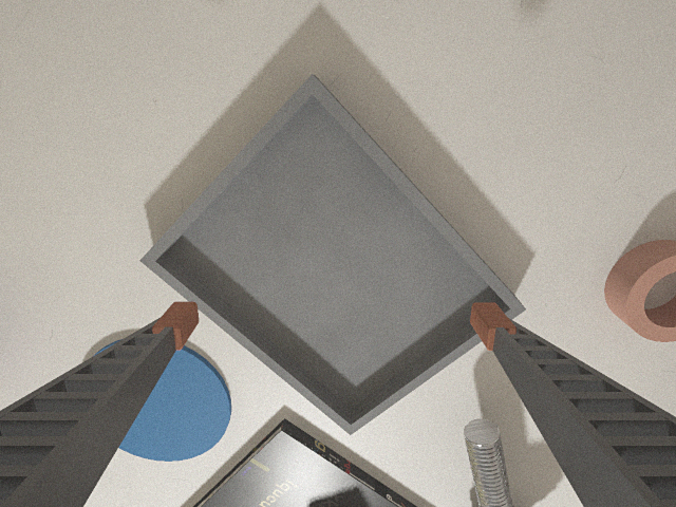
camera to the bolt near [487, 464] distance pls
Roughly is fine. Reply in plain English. It's 230 millimetres away.
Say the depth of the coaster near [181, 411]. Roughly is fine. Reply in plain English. I'd estimate 259 millimetres.
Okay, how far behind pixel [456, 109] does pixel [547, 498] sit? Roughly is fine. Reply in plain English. That's about 89 millimetres.
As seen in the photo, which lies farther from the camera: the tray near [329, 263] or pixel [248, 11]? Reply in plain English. The tray near [329, 263] is the more distant one.
